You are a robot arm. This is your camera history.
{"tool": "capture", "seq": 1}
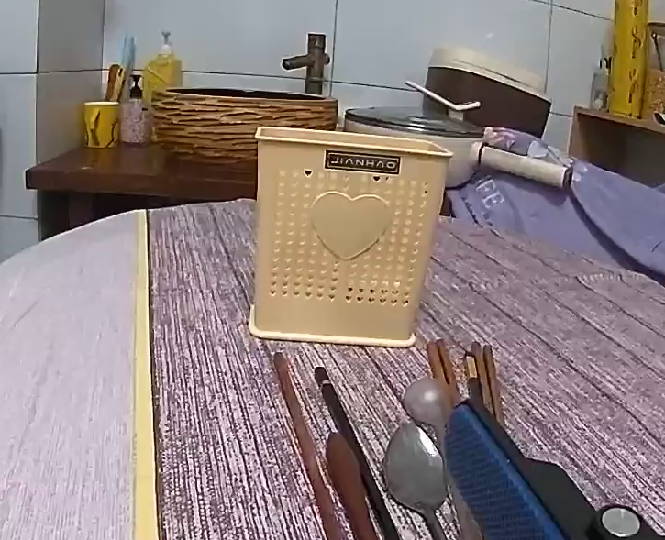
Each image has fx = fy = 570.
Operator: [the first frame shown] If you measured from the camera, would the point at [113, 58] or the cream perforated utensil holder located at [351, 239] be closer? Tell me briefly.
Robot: Looks like the cream perforated utensil holder located at [351, 239].
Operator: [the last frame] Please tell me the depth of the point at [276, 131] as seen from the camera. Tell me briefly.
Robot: I'd say 0.440 meters.
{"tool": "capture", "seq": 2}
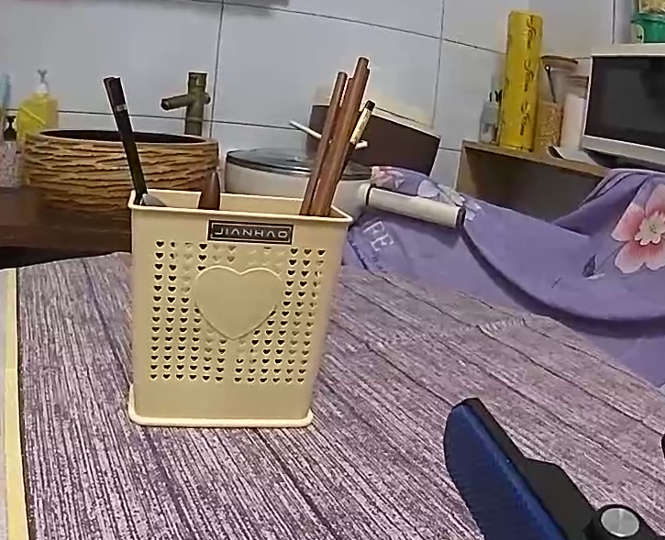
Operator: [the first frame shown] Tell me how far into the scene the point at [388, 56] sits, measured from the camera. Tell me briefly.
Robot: That's 1.367 meters.
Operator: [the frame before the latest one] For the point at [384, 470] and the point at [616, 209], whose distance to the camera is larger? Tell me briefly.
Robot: The point at [616, 209] is deeper.
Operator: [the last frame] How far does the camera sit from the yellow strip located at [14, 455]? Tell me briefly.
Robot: 0.294 meters from the camera.
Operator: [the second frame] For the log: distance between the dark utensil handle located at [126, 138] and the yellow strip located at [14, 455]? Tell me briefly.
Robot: Somewhere around 0.223 meters.
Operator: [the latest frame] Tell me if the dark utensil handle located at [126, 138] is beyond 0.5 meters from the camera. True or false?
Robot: false
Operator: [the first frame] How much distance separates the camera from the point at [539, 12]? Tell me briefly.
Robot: The point at [539, 12] sits about 1.356 meters away.
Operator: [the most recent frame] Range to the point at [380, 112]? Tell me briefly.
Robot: About 1.193 meters.
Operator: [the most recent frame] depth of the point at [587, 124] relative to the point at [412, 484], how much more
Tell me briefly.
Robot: By about 0.835 meters.
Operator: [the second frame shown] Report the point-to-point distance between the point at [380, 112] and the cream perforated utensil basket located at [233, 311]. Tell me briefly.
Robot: I get 0.928 meters.
